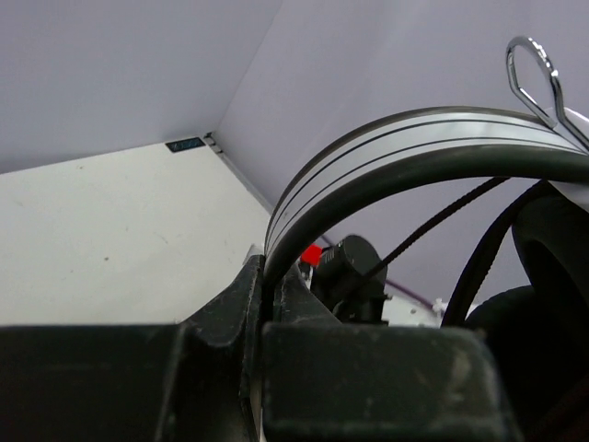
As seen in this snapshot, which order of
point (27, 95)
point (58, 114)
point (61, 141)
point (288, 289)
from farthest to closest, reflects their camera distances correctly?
point (61, 141), point (58, 114), point (27, 95), point (288, 289)

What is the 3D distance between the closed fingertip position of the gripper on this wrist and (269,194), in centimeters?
81.3

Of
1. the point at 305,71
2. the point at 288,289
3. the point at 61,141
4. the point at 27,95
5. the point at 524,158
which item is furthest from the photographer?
the point at 305,71

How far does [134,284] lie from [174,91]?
404 millimetres

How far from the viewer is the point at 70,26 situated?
49.3 cm

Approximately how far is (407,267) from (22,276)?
721mm

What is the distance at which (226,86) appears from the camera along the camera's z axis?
33.71 inches

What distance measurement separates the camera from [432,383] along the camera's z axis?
1.24 inches

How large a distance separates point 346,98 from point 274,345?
78.1cm

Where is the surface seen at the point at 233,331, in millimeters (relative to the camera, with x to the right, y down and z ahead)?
(-11, 22, 74)

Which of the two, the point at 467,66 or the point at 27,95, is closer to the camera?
the point at 27,95

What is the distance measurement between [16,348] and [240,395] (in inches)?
1.78

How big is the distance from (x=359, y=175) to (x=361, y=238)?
333mm

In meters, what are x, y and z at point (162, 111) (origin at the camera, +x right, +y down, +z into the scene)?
(-0.267, -0.240, 0.768)

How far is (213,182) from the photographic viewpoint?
2.790 ft

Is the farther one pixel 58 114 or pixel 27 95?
pixel 58 114

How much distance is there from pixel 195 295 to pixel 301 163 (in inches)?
15.98

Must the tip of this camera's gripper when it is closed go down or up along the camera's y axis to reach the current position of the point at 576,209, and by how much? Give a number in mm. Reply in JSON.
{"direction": "up", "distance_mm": 22}

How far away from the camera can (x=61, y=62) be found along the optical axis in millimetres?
524

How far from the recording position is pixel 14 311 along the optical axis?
488 millimetres

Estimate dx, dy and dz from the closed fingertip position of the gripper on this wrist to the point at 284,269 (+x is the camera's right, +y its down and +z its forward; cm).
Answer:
(0.4, -0.3, -3.9)

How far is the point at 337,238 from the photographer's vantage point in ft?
2.917

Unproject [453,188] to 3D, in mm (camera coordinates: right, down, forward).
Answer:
(325, -71, 706)

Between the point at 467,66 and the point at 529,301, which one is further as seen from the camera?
the point at 467,66

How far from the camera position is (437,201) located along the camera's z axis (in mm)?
731

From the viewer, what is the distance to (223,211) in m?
0.809

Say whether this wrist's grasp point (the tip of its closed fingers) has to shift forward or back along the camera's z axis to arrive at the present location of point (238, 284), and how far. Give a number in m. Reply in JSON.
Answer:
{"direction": "back", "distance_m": 0.040}
